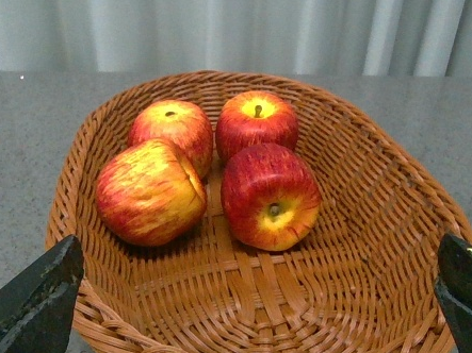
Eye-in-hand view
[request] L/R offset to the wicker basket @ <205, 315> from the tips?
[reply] 0.015m left.
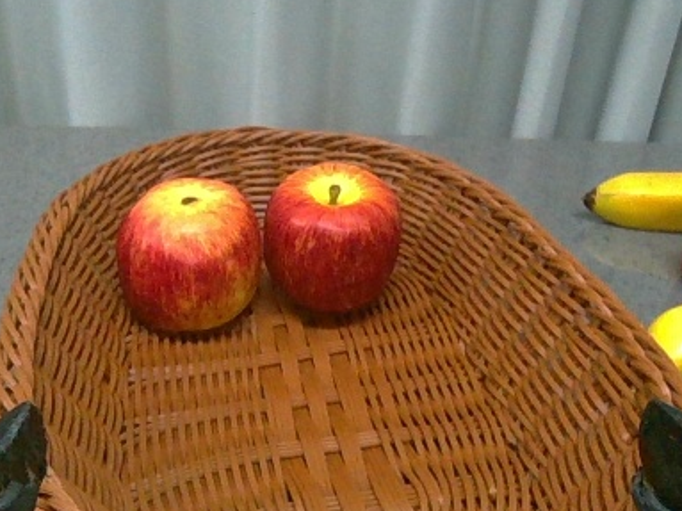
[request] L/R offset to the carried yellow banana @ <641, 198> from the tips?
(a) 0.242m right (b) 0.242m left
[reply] a
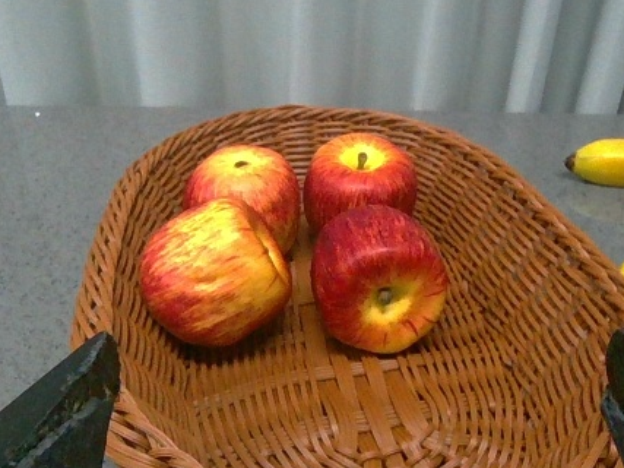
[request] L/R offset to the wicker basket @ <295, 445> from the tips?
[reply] 0.011m left.
